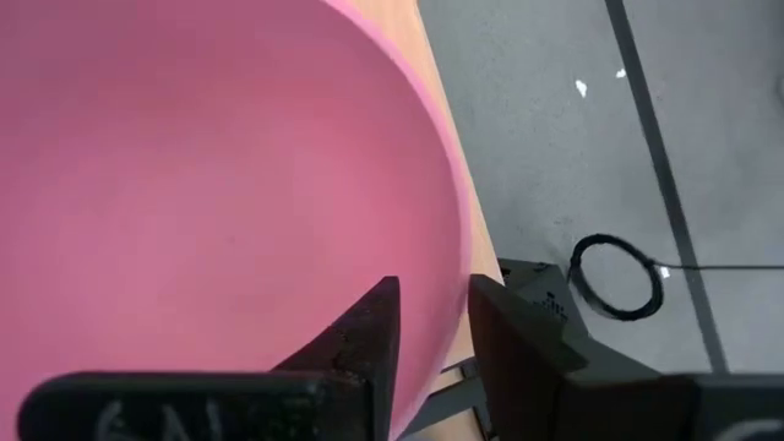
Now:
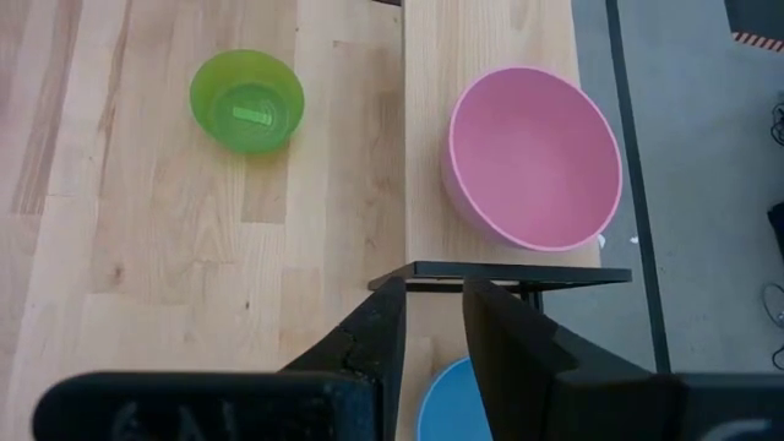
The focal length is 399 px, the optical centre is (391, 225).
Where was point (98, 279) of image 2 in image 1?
out of view
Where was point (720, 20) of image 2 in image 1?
out of view
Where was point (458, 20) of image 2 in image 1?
out of view
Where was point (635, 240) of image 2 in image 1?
[621, 74]
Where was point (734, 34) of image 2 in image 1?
out of view
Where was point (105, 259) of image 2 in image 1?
out of view
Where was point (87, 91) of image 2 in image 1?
out of view
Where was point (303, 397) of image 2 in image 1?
on the gripper
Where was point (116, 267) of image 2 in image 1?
out of view
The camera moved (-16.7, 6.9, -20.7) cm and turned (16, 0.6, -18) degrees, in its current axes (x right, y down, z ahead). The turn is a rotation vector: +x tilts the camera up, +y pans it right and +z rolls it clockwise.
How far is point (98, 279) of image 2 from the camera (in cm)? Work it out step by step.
Match in image 1: out of view, so can't triangulate
Estimated depth ≈ 39.4 cm
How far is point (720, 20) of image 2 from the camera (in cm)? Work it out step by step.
Match in image 1: out of view, so can't triangulate
Estimated depth ≈ 208.5 cm
